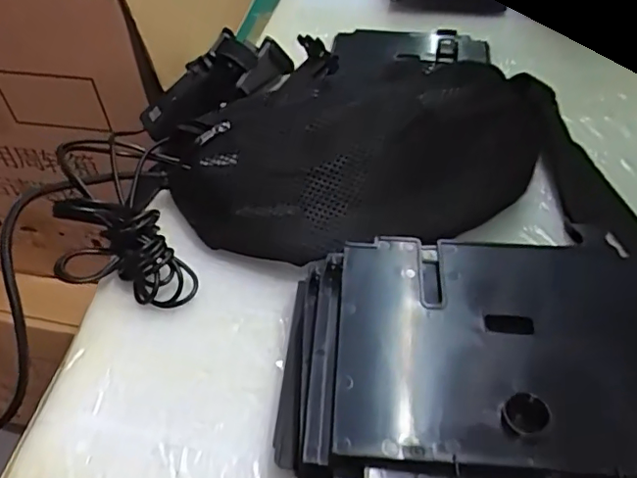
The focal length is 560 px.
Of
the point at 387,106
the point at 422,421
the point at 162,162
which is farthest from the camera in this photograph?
the point at 162,162

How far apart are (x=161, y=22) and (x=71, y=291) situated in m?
0.41

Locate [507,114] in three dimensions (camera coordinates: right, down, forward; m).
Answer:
(0.141, -0.094, 0.418)

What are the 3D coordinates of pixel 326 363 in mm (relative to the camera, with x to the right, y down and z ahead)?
(4, 60, 269)

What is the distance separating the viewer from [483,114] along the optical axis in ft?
1.34

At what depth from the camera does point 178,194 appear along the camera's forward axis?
41.3 centimetres

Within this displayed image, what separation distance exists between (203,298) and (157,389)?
7.1 centimetres

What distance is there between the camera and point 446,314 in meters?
0.28

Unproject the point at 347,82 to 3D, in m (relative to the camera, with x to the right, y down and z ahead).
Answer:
(0.021, -0.111, 0.397)

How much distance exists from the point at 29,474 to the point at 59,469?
0.65 inches

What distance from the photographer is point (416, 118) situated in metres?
0.39

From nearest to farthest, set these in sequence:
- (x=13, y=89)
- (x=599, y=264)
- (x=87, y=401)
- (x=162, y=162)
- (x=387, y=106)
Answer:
(x=599, y=264) < (x=87, y=401) < (x=387, y=106) < (x=162, y=162) < (x=13, y=89)

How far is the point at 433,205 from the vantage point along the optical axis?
391 millimetres

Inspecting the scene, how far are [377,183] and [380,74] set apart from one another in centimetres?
7.7

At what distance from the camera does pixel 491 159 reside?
0.40 m

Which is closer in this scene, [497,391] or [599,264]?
[497,391]

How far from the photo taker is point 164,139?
0.44 metres

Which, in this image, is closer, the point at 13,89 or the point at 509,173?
the point at 509,173

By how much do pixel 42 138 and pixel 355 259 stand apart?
43.3cm

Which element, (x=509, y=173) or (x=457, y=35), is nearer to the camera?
(x=509, y=173)

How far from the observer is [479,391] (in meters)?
0.25

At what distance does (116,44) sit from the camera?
0.47m

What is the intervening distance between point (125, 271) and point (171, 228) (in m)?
0.05
